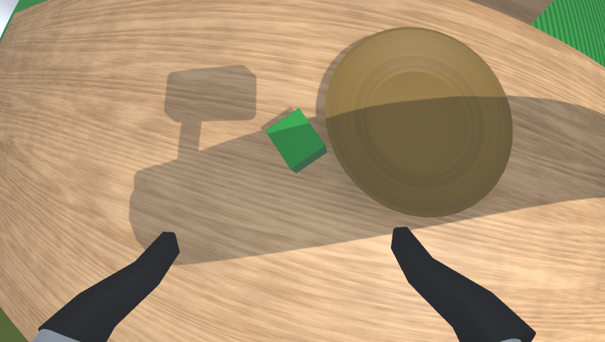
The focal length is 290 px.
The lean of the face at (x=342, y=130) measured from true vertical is 57°.
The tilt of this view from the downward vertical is 10°.
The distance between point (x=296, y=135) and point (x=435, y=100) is 12cm.
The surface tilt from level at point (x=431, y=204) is 33°.
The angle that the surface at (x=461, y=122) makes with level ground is 0°.
